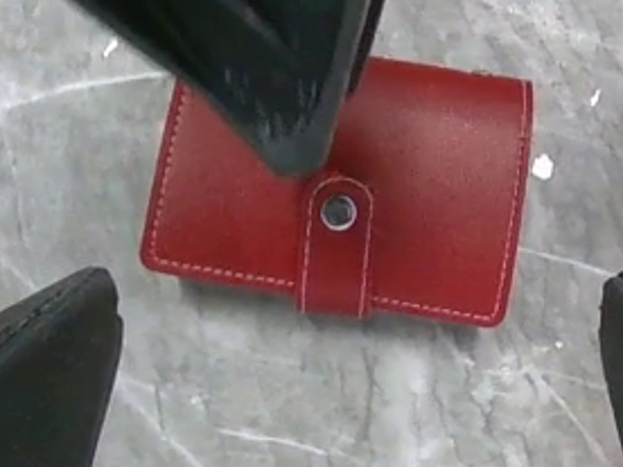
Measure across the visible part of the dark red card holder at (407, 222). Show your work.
Physical span ≈ 10.4 cm
Opposite edges: (158, 159), (523, 211)
Apparent span = √((523 - 158)² + (211 - 159)²) = 369 px
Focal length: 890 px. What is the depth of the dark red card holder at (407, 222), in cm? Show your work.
Depth = focal length × physical span / apparent span = 890 × 10.4 / 369 = 25.1 cm
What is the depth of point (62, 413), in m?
0.12
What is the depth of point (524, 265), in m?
0.28
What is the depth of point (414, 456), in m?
0.26
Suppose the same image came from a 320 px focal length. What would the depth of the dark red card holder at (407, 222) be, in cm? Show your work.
Depth = focal length × physical span / apparent span = 320 × 10.4 / 369 = 9.0 cm
